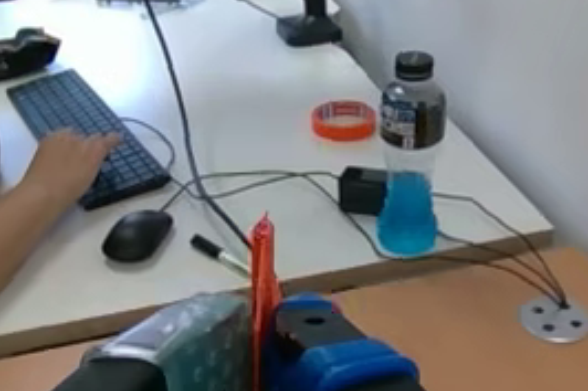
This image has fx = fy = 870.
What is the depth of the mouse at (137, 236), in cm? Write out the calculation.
Actual size ≈ 6.7 cm
Edge pixels: (109, 236), (169, 236)
Size in the image = 169 − 109 = 60 px
Depth = focal length × actual size ÷ size in the image = 870 × 6.7 ÷ 60 = 97.2 cm
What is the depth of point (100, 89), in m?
1.357
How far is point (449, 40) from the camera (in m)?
1.251
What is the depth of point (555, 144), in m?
1.037
